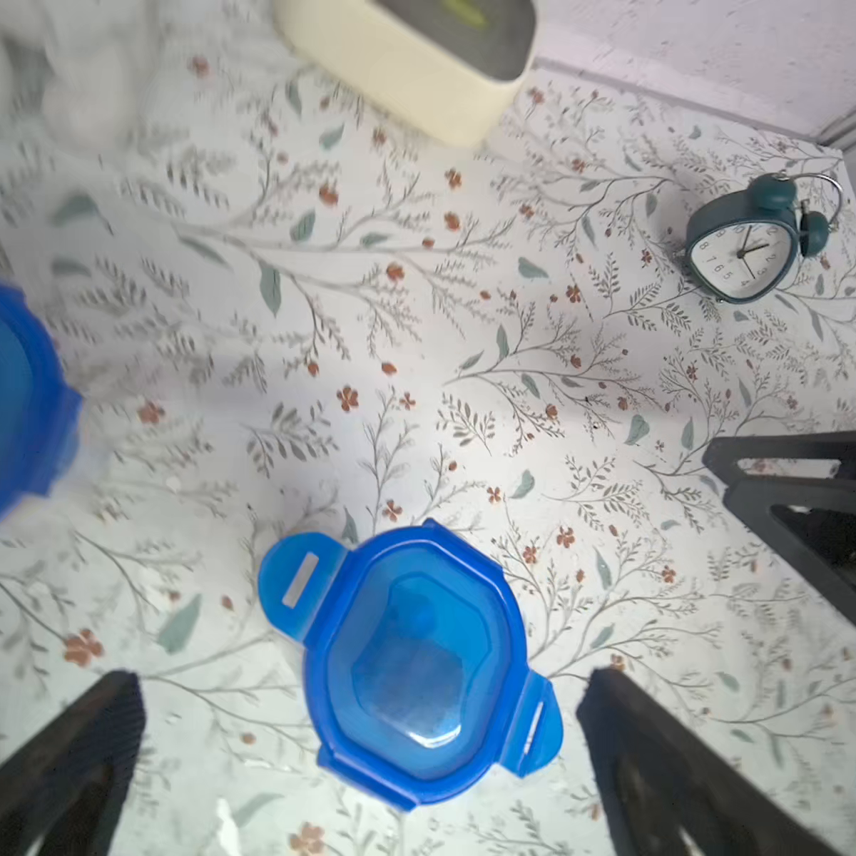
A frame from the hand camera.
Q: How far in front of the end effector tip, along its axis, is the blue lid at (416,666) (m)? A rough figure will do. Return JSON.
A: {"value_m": 0.06}
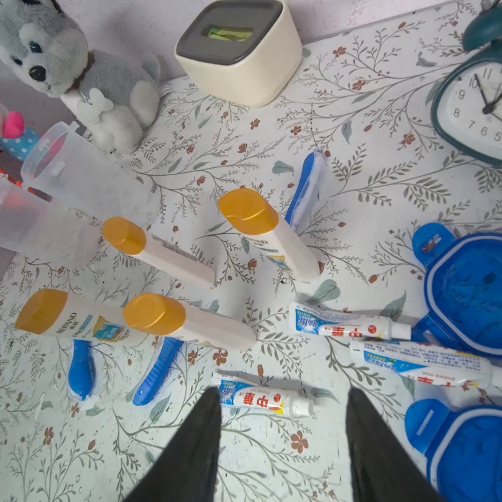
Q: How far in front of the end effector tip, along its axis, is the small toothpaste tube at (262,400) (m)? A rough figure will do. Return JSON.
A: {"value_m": 0.09}
